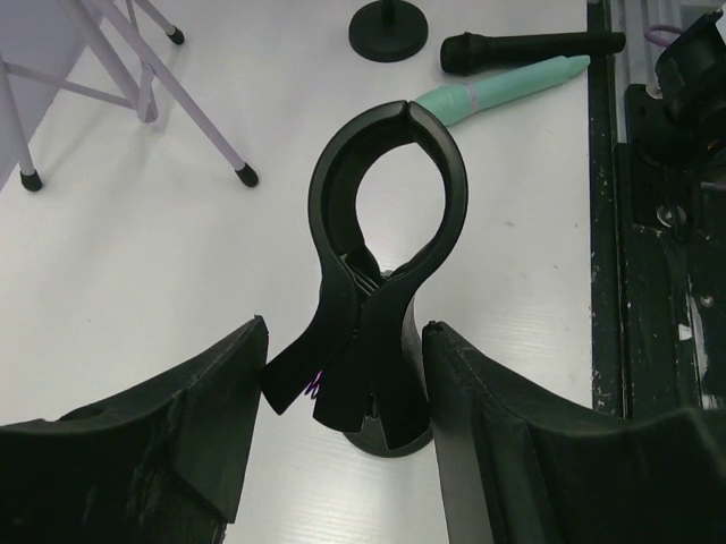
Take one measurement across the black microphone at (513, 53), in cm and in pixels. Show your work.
True span ≈ 23.2 cm
Edges: (440, 54), (616, 52)
Span in the image = √((616 − 440)² + (54 − 52)²) = 176 px
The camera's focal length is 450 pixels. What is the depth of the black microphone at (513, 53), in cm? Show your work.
Depth = focal length × true span / span in the image = 450 × 23.2 / 176 = 59.3 cm
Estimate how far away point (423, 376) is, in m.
0.139
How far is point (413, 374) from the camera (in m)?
0.132
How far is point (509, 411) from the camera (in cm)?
7.4
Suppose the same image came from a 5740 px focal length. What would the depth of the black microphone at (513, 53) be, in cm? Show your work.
Depth = focal length × true span / span in the image = 5740 × 23.2 / 176 = 756.6 cm
